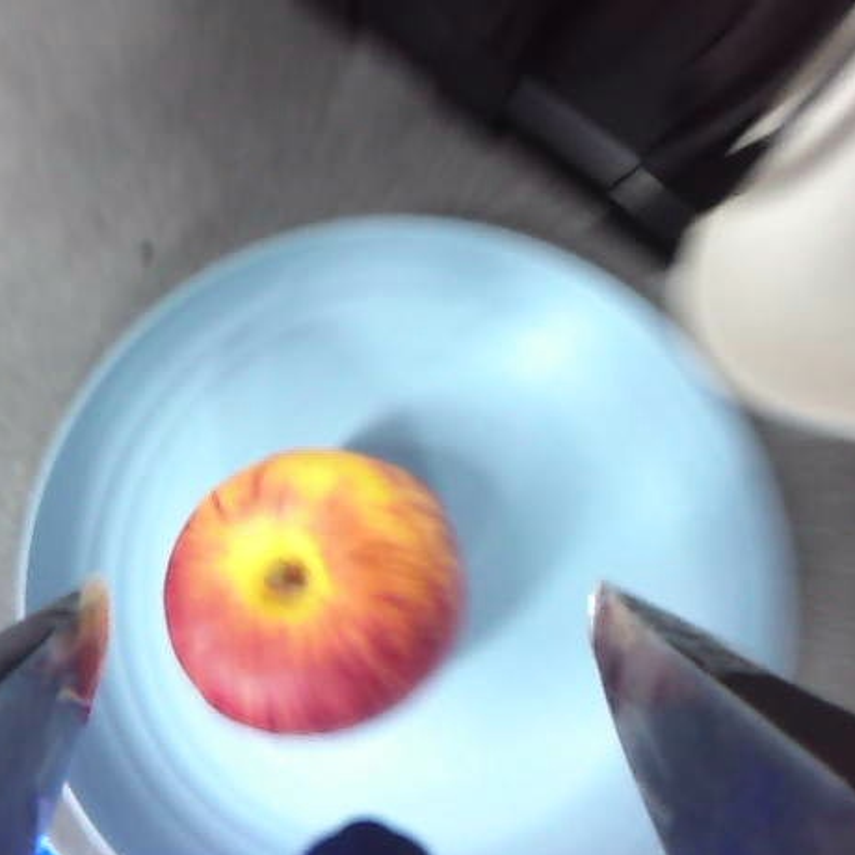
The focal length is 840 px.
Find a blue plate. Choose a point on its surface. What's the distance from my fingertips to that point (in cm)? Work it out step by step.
Where the fingertips would meet: at (352, 605), depth ≈ 13.4 cm
Blue plate: at (580, 428), depth ≈ 23.4 cm
Forward = object depth − fingertip depth = 23.4 − 13.4 = 10.0 cm
Right of the fingertips ≈ 6.4 cm
Down from the fingertips ≈ -3.0 cm
Distance = √(forward² + right² + down²) = √(10.0² + 6.4² + (-3.0)²) = 12.2 cm
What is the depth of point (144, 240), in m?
0.265
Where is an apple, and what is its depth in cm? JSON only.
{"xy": [311, 586], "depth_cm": 18.2}
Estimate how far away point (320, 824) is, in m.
0.240
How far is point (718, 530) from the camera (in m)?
0.218
